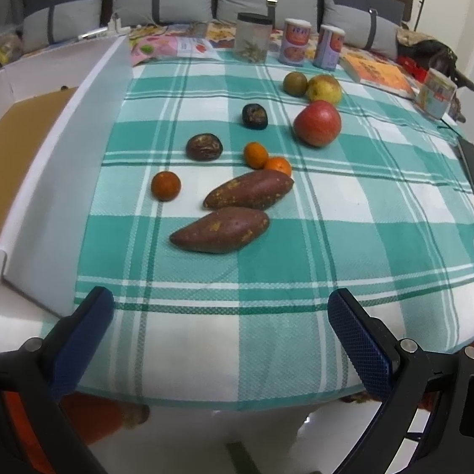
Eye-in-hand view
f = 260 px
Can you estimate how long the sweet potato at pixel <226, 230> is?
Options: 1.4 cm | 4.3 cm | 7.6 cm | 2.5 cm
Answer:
7.6 cm
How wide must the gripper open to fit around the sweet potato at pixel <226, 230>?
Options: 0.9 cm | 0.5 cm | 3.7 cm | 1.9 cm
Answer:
3.7 cm
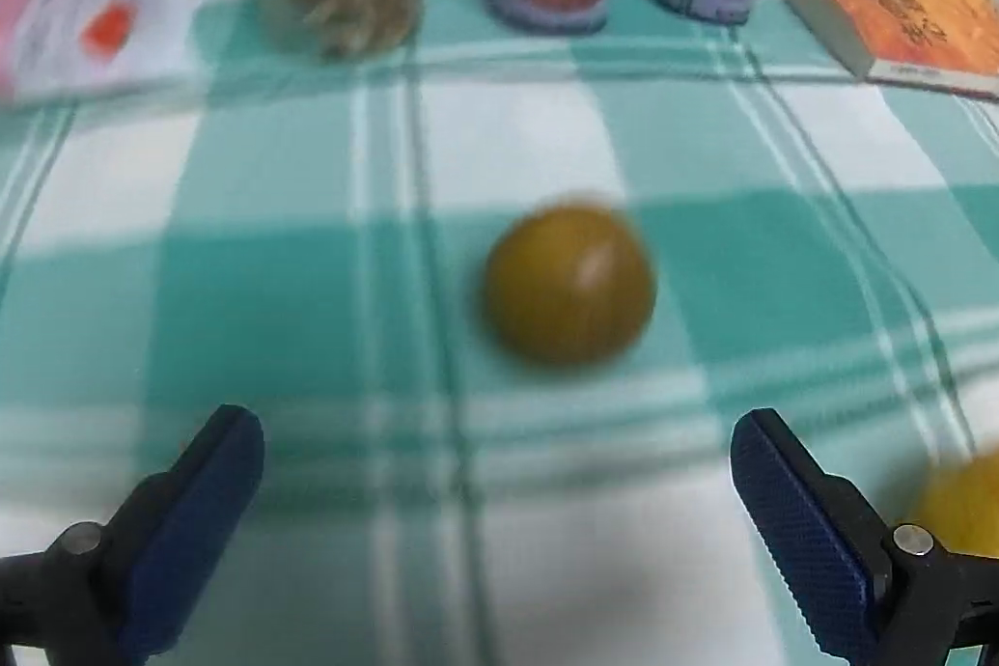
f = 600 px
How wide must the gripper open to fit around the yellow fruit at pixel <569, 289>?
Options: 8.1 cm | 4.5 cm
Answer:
4.5 cm
